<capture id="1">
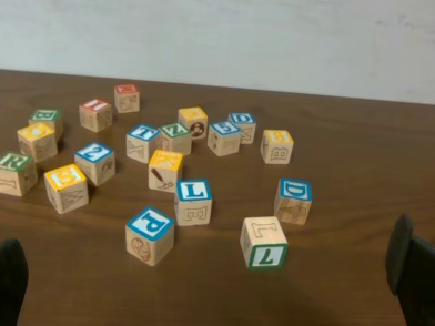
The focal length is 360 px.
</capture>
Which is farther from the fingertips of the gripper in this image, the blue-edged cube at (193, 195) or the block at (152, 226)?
blue-edged cube
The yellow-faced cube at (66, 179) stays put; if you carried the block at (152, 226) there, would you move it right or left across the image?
left
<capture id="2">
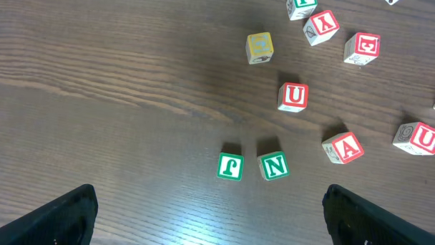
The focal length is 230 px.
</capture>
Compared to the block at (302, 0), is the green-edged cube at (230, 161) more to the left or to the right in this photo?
left
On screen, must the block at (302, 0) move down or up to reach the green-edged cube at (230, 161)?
down
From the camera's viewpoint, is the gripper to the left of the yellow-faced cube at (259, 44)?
Yes
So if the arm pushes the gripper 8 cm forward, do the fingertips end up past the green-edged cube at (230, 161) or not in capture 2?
No
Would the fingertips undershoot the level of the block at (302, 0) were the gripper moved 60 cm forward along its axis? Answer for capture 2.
No
